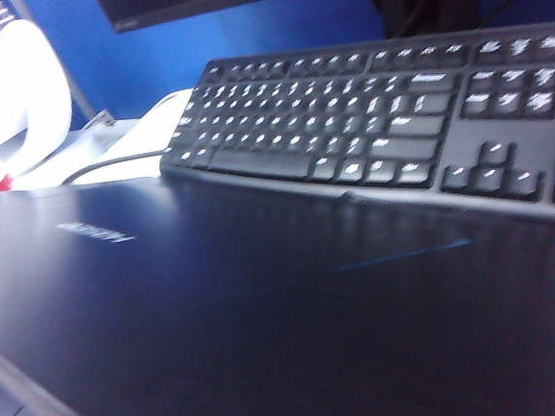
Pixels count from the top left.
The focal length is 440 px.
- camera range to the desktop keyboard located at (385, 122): 33.1 cm
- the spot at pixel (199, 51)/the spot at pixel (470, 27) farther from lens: the spot at pixel (199, 51)
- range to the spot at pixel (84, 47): 75.1 cm
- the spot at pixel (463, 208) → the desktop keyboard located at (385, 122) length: 9.2 cm
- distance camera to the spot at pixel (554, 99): 27.6 cm
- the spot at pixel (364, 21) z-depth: 45.7 cm
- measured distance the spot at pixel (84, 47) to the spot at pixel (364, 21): 52.2 cm
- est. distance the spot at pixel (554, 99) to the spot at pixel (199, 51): 46.9 cm
